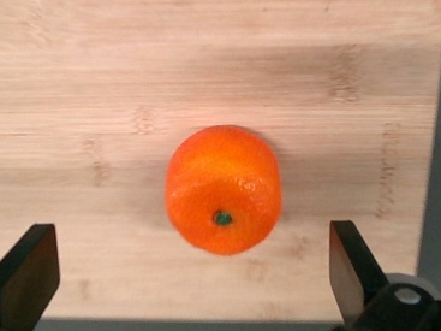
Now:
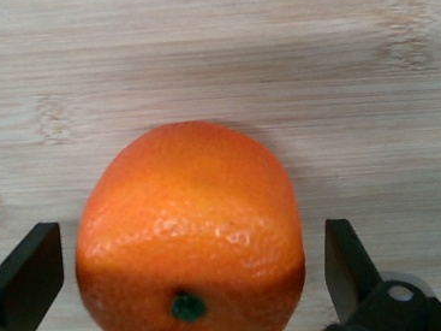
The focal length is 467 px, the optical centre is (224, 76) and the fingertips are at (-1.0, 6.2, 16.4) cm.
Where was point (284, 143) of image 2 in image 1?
[274, 140]
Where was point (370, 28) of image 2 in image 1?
[325, 80]
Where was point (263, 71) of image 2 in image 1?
[265, 100]
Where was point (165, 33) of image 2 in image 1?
[211, 76]
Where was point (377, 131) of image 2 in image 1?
[327, 136]
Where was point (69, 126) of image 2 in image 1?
[152, 124]
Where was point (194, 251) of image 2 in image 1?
[227, 191]
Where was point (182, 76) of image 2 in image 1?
[219, 100]
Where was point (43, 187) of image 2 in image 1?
[134, 158]
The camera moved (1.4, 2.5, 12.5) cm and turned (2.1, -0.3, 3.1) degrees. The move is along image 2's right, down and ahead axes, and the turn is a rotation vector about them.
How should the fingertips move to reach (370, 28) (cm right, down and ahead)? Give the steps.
In image 1: (325, 80)
Lens distortion: small
Without the rotation = (325, 80) rotated by (-2.1, 0.3, -3.1) degrees = (328, 92)
Shift in y = 92 - 28 = 64 px
Pixels from centre = 92 - 76 = 16 px
Depth = (focal length × move down - pixels from centre × move ahead) / shift = (467 × 2.5 - 16 × 12.5) / 64 = (1167.5 - 200) / 64 = 967.5 / 64 = 15.1 cm
Right of the camera = (x - centre x) × depth / focal length = (370 - 224) × 15.1 / 467 = 4.7 cm
Down from the camera = (y - centre y) × depth / focal length = (28 - 76) × 15.1 / 467 = -1.6 cm
Offset = (right, down, depth) - fingertips = (4.7, -1.6, 15.1) - (-1.0, 6.2, 16.4) = (5.7, -7.8, -1.3) cm
Between the fingers? no
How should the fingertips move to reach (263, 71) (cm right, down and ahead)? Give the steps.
In image 1: (265, 100)
Lens distortion: small
Without the rotation = (265, 100) rotated by (-2.1, 0.3, -3.1) degrees = (269, 115)
Shift in y = 115 - 71 = 44 px
Pixels from centre = 115 - 76 = 39 px
Depth = (focal length × move down - pixels from centre × move ahead) / shift = (467 × 2.5 - 39 × 12.5) / 44 = (1167.5 - 487.5) / 44 = 680 / 44 = 15.5 cm
Right of the camera = (x - centre x) × depth / focal length = (263 - 224) × 15.5 / 467 = 1.3 cm
Down from the camera = (y - centre y) × depth / focal length = (71 - 76) × 15.5 / 467 = -0.2 cm
Offset = (right, down, depth) - fingertips = (1.3, -0.2, 15.5) - (-1.0, 6.2, 16.4) = (2.3, -6.4, -0.9) cm
Between the fingers? no
